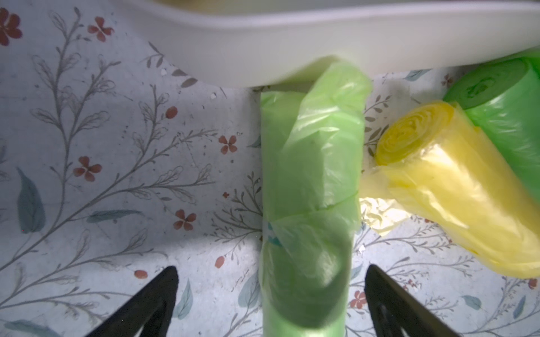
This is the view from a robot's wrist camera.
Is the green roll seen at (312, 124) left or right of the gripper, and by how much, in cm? Right 1.9cm
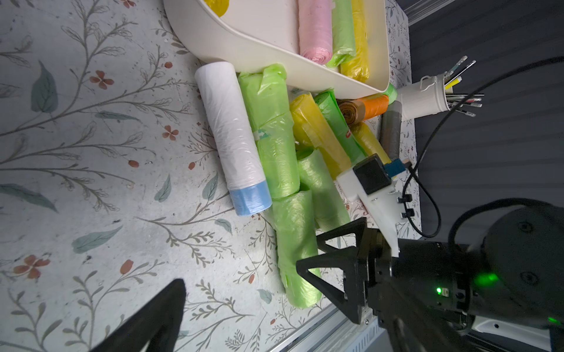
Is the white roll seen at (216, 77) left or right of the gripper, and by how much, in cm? Left 6.2cm
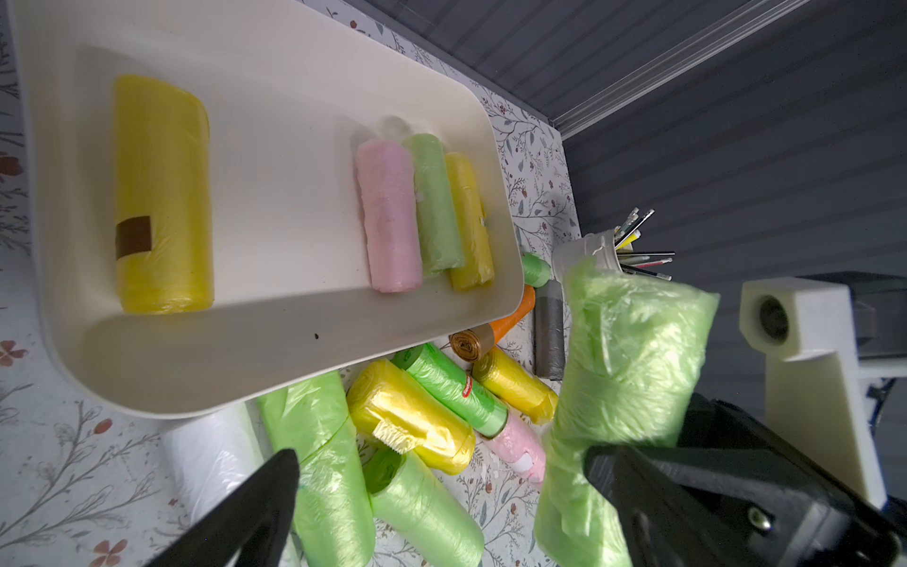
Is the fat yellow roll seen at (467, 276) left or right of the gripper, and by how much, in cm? Right 1.8cm
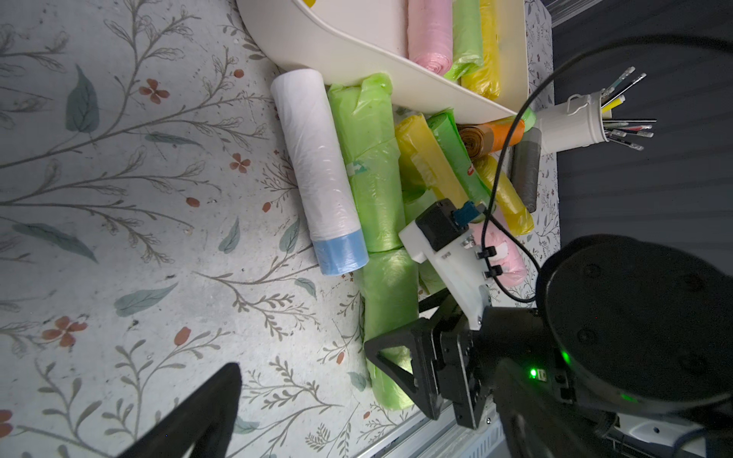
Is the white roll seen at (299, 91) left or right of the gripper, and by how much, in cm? Left 4.8cm
